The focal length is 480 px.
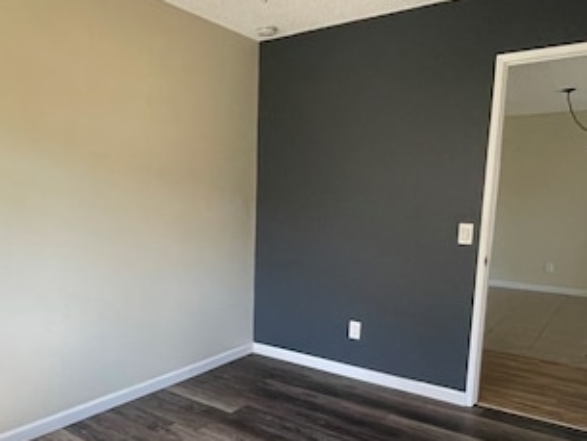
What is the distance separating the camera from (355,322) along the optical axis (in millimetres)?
3394

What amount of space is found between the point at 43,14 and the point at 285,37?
70.5 inches

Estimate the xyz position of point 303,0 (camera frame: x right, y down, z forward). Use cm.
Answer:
(2, -126, 301)

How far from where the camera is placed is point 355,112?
3.41 meters

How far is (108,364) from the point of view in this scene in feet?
8.73

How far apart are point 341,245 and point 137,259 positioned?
1438mm

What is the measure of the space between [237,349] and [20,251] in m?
1.96

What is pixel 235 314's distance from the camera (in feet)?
12.1

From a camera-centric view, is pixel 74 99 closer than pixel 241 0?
Yes

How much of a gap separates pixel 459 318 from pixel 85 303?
7.36 feet

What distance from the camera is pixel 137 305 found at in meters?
2.83

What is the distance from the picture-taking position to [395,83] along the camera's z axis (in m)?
3.26

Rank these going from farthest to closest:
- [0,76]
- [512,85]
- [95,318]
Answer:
[512,85] → [95,318] → [0,76]

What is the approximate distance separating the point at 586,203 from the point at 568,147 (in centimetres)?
81

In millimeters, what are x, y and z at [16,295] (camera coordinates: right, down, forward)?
(-1388, 380, 2195)

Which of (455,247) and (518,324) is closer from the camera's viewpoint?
(455,247)

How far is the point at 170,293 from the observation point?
307 centimetres

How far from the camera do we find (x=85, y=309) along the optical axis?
252cm

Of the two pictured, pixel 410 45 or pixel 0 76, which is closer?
pixel 0 76

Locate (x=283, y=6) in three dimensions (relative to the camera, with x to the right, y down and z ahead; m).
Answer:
(-0.09, -1.27, 3.10)

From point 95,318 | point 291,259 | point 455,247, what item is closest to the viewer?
point 95,318

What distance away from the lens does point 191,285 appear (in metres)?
3.25

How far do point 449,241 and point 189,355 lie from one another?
74.4 inches
